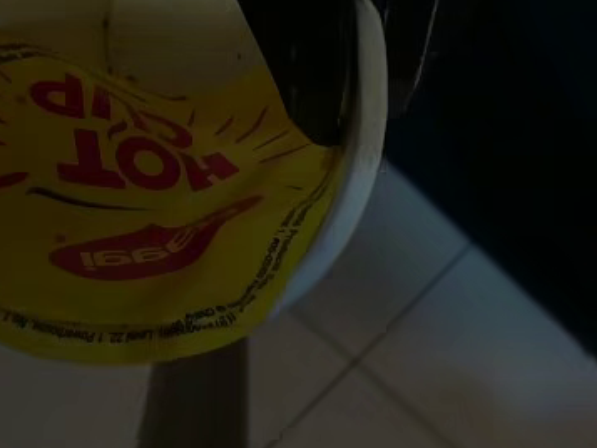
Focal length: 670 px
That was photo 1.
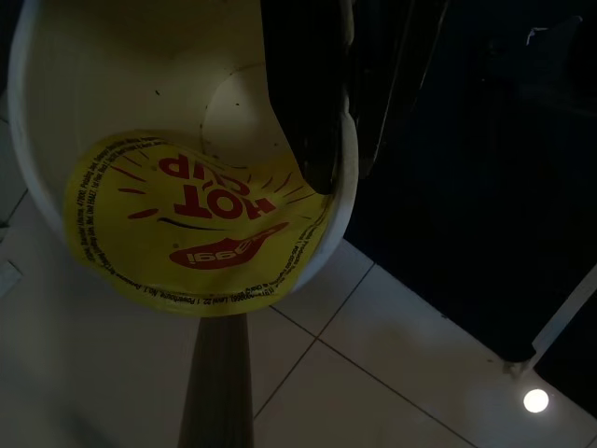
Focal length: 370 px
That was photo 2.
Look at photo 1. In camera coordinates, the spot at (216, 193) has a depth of 0.117 meters.
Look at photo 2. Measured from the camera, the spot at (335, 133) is 0.072 meters away.
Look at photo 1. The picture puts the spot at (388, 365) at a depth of 0.743 meters.
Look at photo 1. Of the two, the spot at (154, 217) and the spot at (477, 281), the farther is the spot at (477, 281).
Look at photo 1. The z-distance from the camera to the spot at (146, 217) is 0.110 meters.
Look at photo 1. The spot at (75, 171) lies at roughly 0.115 meters from the camera.
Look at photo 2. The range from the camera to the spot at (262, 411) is 0.734 meters.
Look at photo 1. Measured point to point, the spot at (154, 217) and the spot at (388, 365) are 0.663 meters apart.
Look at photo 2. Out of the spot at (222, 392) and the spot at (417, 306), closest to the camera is the spot at (222, 392).
